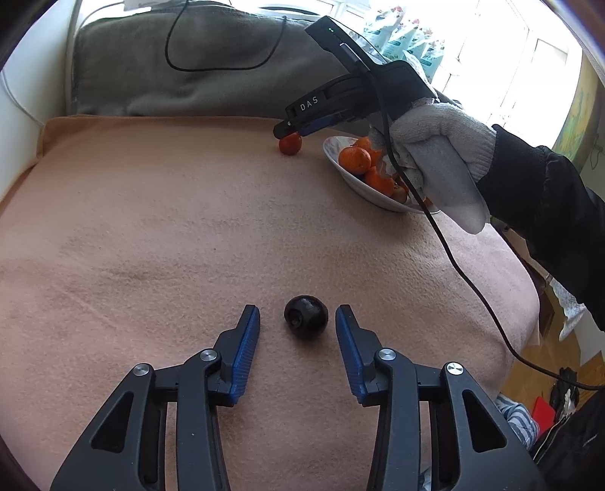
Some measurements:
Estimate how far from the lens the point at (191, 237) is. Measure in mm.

155

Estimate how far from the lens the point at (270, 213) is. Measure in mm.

197

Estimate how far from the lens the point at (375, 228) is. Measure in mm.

224

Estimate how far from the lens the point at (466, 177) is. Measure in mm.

148

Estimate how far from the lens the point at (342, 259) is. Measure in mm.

180

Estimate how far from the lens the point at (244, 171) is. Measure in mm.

231

